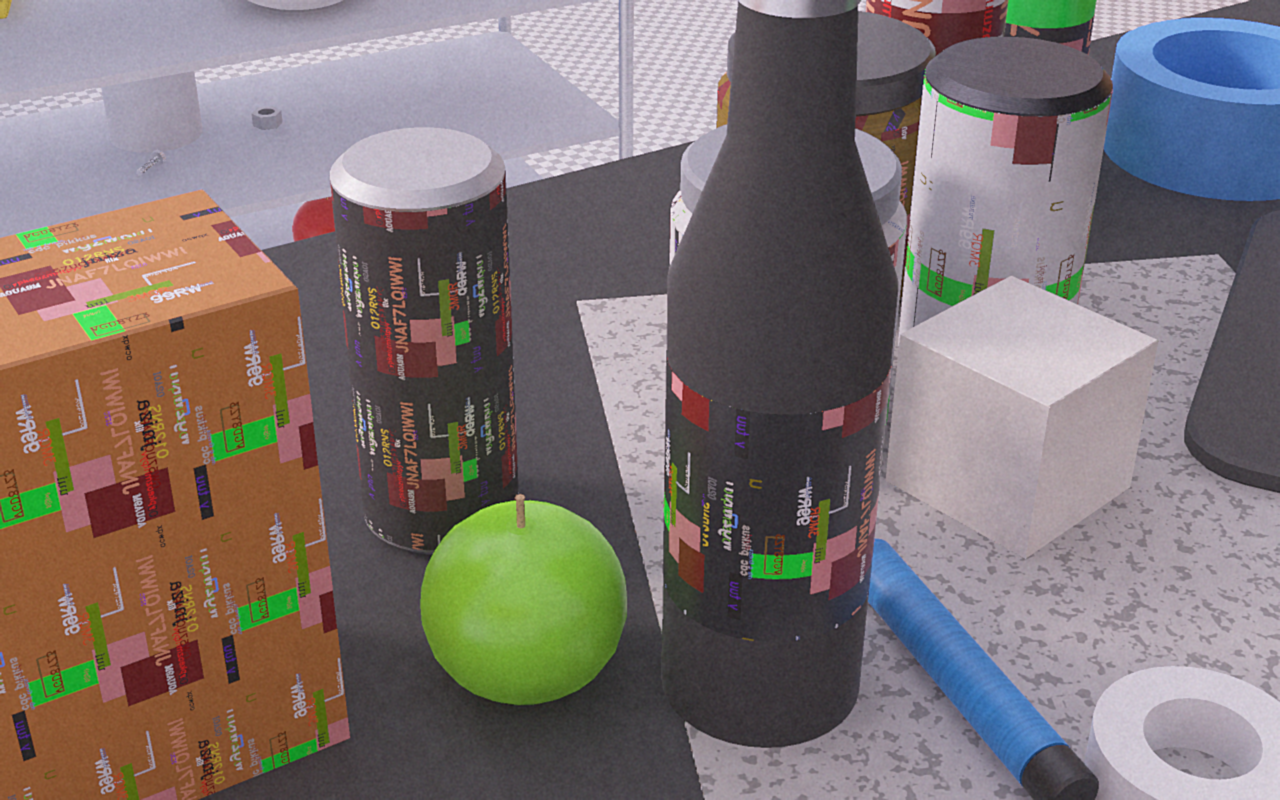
**Question:** What depth would a depth sensor at the camera report for the marker seen at (976, 684) (inches)? Roughly is fine. Format: JSON
**Answer:** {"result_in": 20}

**Question:** For this image, determine the depth of the can seen at (427, 329). Report lengths in inches. Roughly is fine. Format: JSON
**Answer:** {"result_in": 21}

**Question:** Please compute the straight-line distance between the can seen at (427, 329) and the marker seen at (976, 684). Report lengths in inches. Roughly is fine. Format: JSON
**Answer:** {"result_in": 8}

